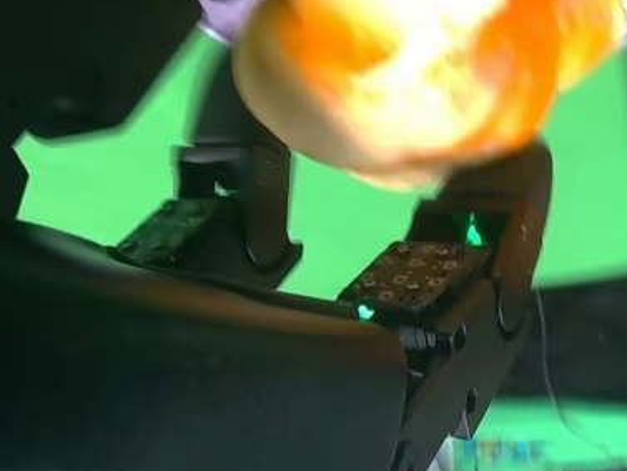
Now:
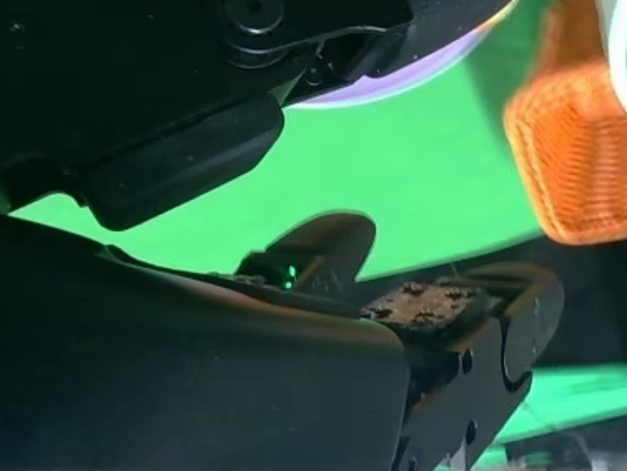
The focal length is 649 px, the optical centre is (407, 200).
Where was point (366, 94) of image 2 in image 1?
hidden
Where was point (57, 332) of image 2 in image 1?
on the gripper
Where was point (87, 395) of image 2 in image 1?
on the gripper
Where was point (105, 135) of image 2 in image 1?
on the gripper
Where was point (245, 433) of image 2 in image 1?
on the gripper
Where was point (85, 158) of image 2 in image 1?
on the gripper
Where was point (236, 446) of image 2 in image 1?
on the gripper
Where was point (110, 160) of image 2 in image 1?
on the gripper
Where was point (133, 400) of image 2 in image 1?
on the gripper
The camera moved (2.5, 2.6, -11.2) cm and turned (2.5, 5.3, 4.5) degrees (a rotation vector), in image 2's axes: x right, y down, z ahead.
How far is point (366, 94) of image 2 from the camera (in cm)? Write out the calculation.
Match in image 1: hidden, so can't triangulate
Estimated depth: about 37.8 cm
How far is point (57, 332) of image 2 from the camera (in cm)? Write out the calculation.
Match in image 1: it moves with the camera, so can't triangulate
Estimated depth: about 5.1 cm
